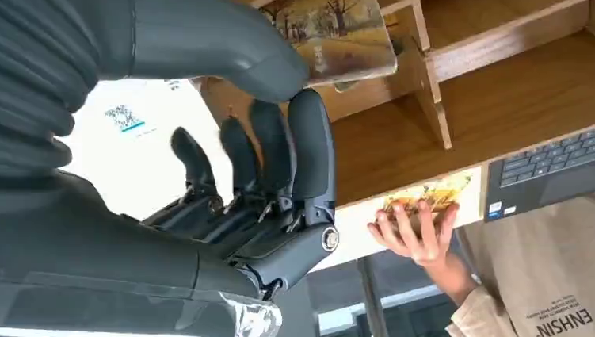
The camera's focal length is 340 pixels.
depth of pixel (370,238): 21.4 inches
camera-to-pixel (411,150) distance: 7.9 inches
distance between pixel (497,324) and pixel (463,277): 4.3 inches
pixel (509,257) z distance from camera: 26.7 inches
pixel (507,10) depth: 6.1 inches
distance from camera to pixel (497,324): 25.1 inches
